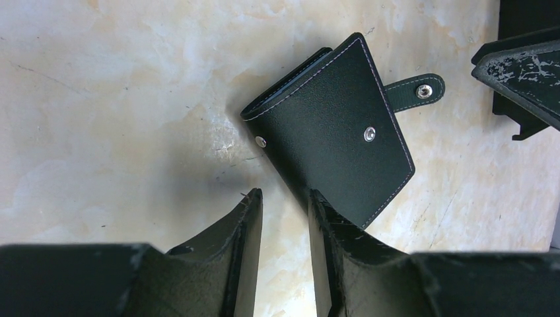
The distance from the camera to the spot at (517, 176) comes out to 39 centimetres.
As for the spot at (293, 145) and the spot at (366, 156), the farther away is the spot at (366, 156).
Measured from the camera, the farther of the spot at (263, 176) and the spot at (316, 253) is the spot at (263, 176).
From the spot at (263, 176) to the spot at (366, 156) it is 6 centimetres.
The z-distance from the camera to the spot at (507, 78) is 15 centimetres.
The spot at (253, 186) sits 16 centimetres from the camera.
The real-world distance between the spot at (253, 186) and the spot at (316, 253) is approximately 6 centimetres.
